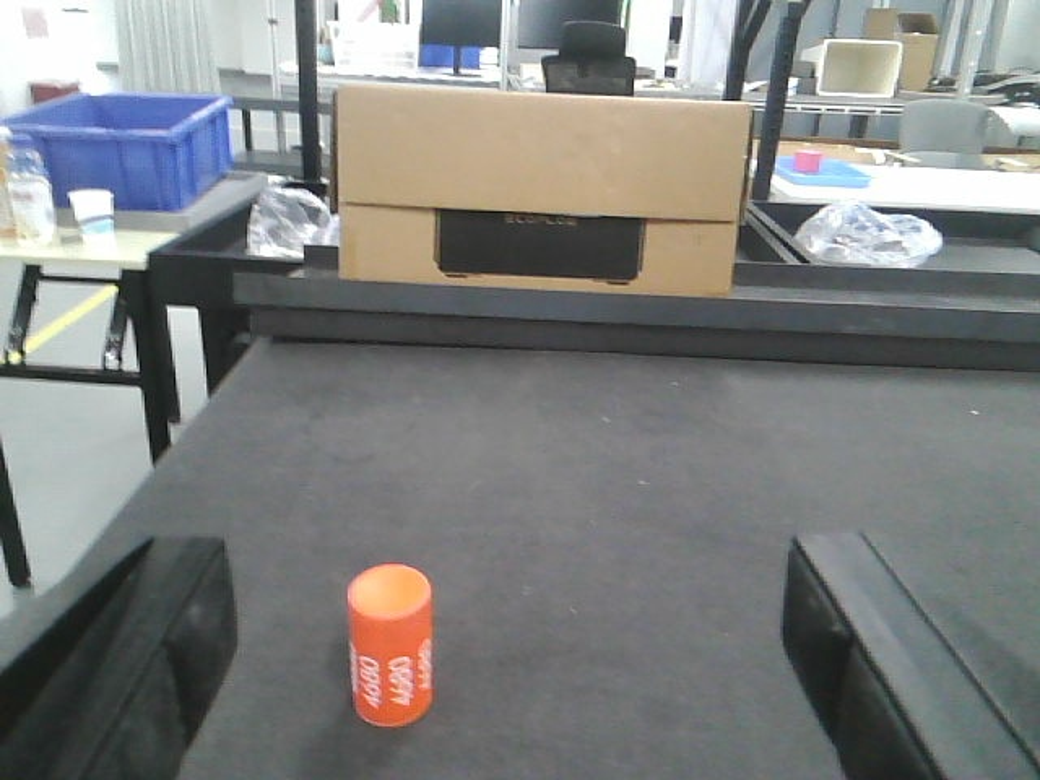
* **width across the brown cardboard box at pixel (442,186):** 8 in
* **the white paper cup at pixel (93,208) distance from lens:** 55 in
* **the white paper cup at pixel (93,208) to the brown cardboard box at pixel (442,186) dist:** 32 in
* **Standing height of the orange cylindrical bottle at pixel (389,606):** 3 in
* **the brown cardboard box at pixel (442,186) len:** 18 in
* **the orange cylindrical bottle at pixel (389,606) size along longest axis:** 3 in
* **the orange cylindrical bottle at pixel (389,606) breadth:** 2 in
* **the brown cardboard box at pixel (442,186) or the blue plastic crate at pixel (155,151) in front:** The brown cardboard box
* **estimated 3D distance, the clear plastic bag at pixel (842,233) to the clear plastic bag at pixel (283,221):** 45 in
